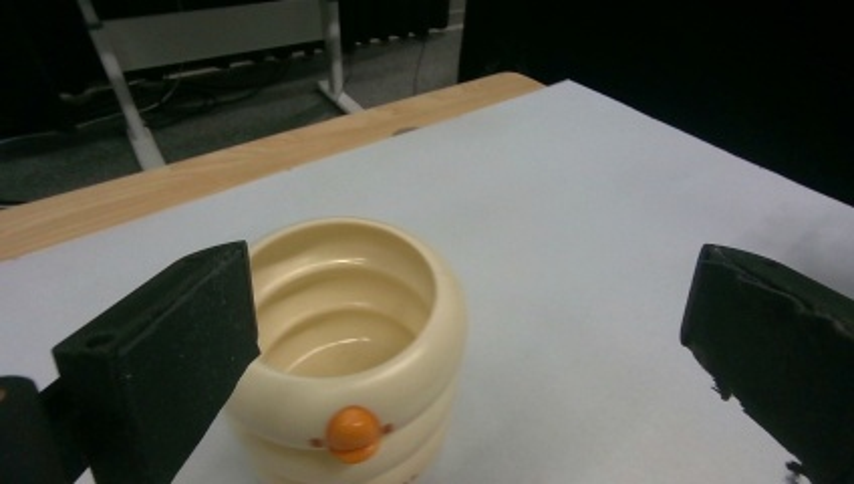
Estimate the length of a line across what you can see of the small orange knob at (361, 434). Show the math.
Physical size ~ 1.7 cm
Edge pixels: (327, 434), (381, 434)
Size in the image = 381 - 327 = 54 px
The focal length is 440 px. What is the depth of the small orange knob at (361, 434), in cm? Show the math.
Distance = focal length * physical size / size in the image = 440 * 1.7 / 54 = 13.9 cm
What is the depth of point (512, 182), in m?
0.400
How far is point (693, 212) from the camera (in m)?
0.385
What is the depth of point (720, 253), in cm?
7.9
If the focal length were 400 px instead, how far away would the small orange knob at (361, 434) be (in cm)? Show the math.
Distance = focal length * physical size / size in the image = 400 * 1.7 / 54 = 12.6 cm
